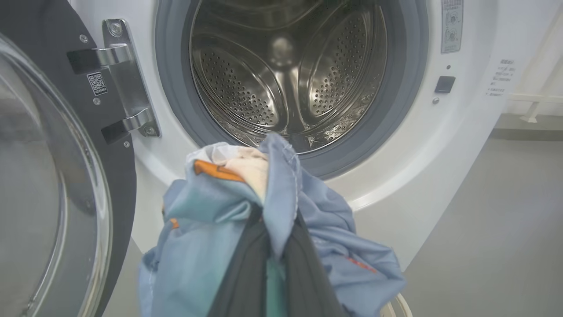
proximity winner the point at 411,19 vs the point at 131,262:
The point at 411,19
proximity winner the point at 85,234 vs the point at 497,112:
The point at 85,234
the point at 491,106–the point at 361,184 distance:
0.208 metres
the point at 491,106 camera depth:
0.285 metres
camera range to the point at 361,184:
0.379 metres
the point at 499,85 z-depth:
0.270 metres
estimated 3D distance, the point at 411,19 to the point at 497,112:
0.185 metres
